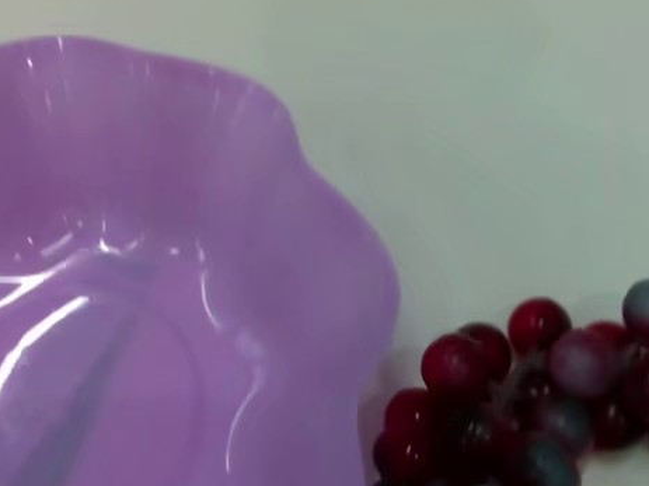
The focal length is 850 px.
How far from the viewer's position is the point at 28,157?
0.297 metres

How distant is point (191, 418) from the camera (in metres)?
0.278

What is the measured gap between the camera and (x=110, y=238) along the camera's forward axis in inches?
12.33

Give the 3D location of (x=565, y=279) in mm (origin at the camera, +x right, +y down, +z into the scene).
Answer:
(81, 12, 285)

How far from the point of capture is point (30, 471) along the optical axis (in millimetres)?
275

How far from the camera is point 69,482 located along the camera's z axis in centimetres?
27.2

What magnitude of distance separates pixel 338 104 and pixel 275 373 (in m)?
0.113

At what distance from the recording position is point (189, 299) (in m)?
0.303

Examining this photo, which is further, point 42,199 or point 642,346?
point 42,199

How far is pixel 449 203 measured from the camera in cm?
30.4

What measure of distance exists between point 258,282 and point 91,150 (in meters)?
0.076

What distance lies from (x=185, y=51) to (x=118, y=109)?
0.074 metres

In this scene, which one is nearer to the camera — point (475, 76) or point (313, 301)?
point (313, 301)

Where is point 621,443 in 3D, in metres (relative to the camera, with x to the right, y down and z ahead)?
(0.089, 0.060, 0.254)

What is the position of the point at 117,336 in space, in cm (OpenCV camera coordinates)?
(-7.3, 3.3, 29.9)

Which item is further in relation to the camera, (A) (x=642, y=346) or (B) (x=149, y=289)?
(B) (x=149, y=289)

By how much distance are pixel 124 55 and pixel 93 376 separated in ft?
0.356

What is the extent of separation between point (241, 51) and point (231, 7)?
0.024 meters

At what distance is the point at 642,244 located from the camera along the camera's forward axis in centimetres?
28.6

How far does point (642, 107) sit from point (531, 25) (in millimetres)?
55

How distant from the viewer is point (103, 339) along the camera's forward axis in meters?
0.299
